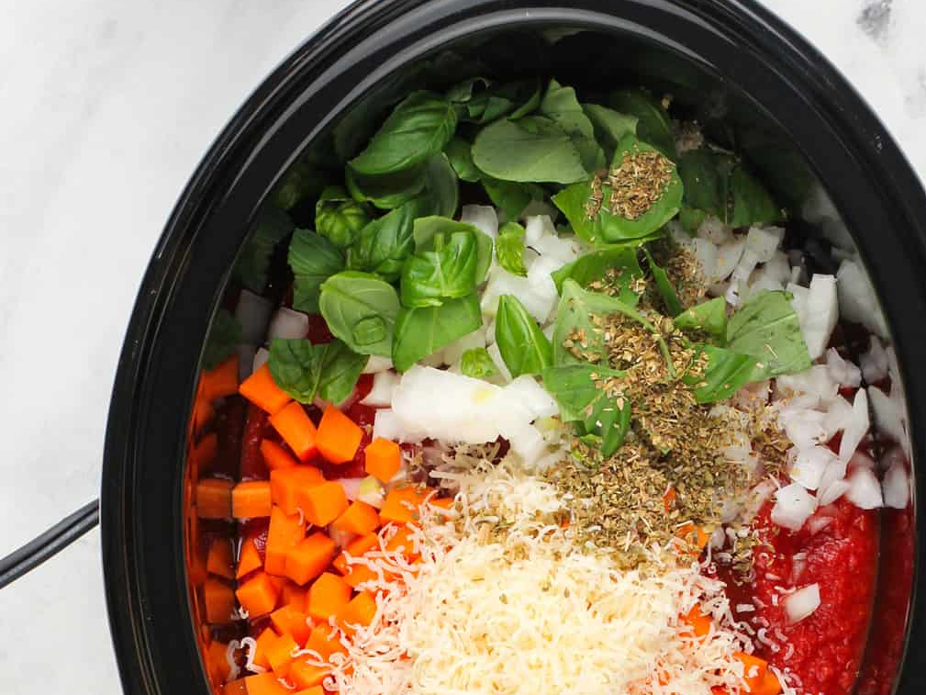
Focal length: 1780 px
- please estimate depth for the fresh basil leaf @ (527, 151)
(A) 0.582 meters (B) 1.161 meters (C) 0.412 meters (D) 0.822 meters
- A
